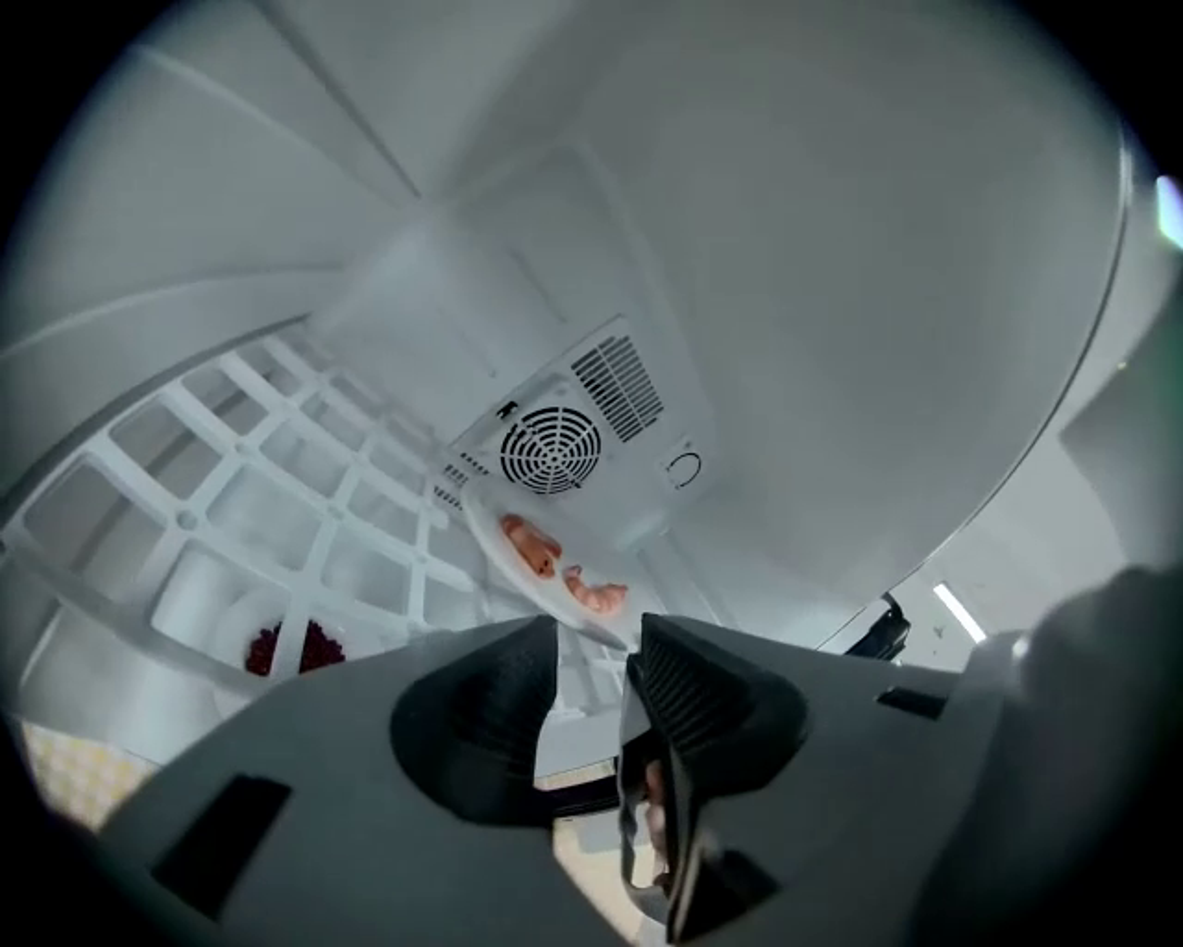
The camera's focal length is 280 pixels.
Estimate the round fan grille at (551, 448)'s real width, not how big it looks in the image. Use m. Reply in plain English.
For the round fan grille at (551, 448), the width is 0.078 meters.

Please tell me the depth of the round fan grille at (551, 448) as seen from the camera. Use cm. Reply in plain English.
Looking through the camera, the round fan grille at (551, 448) is about 20.8 centimeters away.

